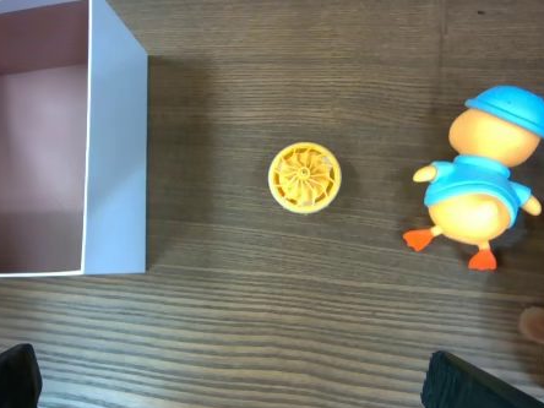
> Quick one: tapping the blue hat to move it nearer the yellow disc. right or left side, as seen in the image?
Right
> Suppose I rotate this shot 90° clockwise to make it portrait. Will the duck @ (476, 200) sit higher or lower in the frame than the yellow disc?
Lower
> Compared with the duck, does the blue hat have more room between it and the photo's bottom edge?
Yes
> After turning this image 90 degrees to the left, is the blue hat in the top or bottom half?
Top
> With pixel x increasing to the right, is the duck's x-coordinate minus the image centre's x positive or negative?
Positive
> To drag a selection box from the center of the duck to the center of the blue hat in top-origin pixel coordinates, would the y displacement be positive or negative?
Negative
